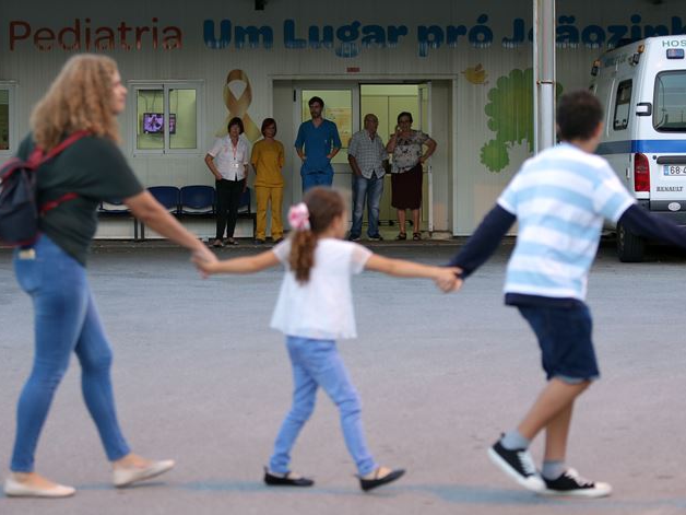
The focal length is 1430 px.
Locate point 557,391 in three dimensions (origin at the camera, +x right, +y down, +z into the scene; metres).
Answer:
(0.82, 0.51, 5.45)

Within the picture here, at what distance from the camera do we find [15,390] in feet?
27.1

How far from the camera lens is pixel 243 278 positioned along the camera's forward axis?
597 inches

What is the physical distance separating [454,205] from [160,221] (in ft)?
53.7

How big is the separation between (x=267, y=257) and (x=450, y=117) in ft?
55.4

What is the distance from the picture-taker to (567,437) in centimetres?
624

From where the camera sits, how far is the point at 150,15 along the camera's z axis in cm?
2177

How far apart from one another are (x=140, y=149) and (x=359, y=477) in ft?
54.9

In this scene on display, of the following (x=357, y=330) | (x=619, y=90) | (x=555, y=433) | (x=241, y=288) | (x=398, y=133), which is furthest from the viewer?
(x=398, y=133)

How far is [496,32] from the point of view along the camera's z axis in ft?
71.9

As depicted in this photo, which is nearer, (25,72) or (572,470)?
(572,470)

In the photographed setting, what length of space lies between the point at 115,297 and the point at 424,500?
26.5 ft

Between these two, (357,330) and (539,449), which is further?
(357,330)

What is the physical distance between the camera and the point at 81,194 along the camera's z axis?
5619 mm

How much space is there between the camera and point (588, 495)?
223 inches

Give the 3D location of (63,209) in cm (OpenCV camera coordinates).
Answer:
(-109, -19, 564)

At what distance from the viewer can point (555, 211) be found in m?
5.44

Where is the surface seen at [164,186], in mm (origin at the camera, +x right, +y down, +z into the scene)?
(-2707, -1076, 21796)

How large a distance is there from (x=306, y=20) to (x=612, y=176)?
54.6ft

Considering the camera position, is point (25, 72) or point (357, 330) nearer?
point (357, 330)

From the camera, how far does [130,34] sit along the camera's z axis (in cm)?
2177

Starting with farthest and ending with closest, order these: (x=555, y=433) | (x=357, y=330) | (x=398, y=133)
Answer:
(x=398, y=133)
(x=357, y=330)
(x=555, y=433)

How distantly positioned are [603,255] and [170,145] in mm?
7034
